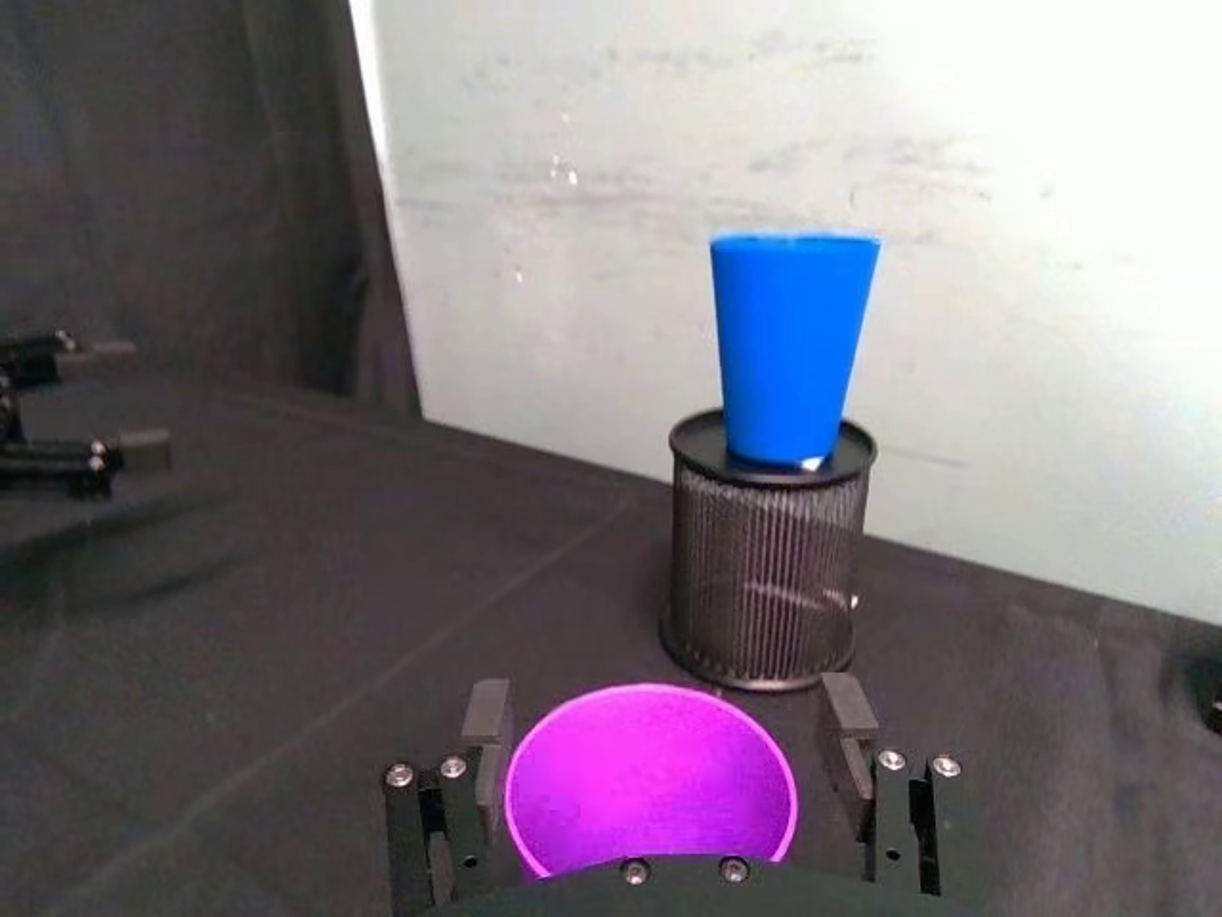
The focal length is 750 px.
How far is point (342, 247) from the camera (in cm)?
95.0
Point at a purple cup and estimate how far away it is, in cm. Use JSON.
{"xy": [634, 768], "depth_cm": 19.7}
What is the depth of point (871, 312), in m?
0.664
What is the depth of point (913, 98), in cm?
58.9
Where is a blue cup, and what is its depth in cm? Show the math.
Pixel: (791, 295)
Opposite edges: (720, 350), (854, 350)
Size in pixels = 854 - 720 = 134 px
Real size ≈ 4.9 cm
Depth = focal length * real size / size in pixels = 750 * 4.9 / 134 = 27.4 cm
